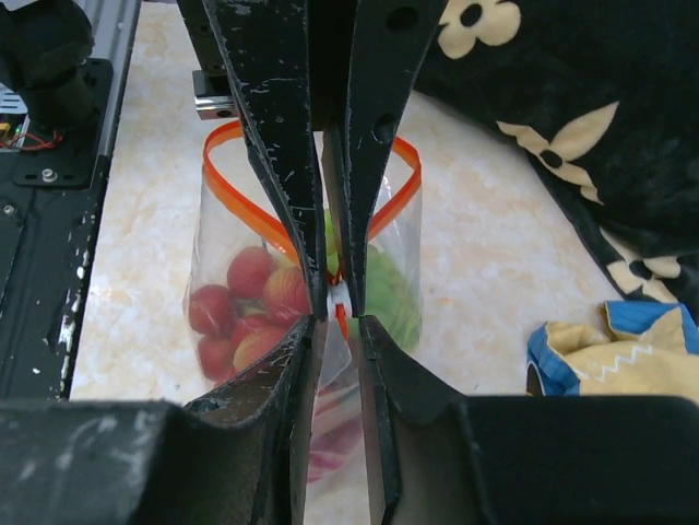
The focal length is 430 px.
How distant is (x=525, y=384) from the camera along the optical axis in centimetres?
41.8

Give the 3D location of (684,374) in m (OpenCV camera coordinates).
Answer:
(0.299, 0.097, 0.378)

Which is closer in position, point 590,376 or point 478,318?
point 590,376

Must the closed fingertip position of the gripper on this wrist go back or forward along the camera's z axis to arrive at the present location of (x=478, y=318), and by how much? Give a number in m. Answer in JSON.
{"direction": "forward", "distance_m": 0.296}

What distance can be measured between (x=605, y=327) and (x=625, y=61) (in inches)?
10.47

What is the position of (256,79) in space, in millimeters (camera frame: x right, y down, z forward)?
(-22, -45, 102)

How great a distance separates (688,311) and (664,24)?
0.987 feet

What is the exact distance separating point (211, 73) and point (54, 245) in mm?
370

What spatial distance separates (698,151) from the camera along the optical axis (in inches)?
16.06

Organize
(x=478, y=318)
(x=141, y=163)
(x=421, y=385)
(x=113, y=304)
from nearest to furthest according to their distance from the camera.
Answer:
(x=421, y=385)
(x=113, y=304)
(x=478, y=318)
(x=141, y=163)

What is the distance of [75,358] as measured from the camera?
368 millimetres

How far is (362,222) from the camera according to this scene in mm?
144

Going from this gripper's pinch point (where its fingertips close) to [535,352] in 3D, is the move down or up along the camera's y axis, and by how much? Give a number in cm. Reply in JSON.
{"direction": "down", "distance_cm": 6.4}

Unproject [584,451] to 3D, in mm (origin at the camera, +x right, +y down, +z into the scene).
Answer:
(18, 14, 32)

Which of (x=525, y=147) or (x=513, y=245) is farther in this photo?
(x=525, y=147)

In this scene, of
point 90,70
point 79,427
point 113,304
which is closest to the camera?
point 79,427

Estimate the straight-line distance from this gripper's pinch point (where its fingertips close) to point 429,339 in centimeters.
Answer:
29.4

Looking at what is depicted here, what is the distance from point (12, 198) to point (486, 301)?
1.627ft

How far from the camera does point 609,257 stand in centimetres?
49.3

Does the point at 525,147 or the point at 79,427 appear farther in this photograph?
the point at 525,147

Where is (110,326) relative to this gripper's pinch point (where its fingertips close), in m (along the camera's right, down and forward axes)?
(-0.212, 0.035, 0.236)

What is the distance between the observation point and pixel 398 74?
0.11 m

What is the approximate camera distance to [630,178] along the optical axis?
0.45 metres

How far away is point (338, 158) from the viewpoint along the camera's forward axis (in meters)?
0.13

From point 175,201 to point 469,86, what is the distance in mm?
365

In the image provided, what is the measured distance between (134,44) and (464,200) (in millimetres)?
480

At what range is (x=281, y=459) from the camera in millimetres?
70
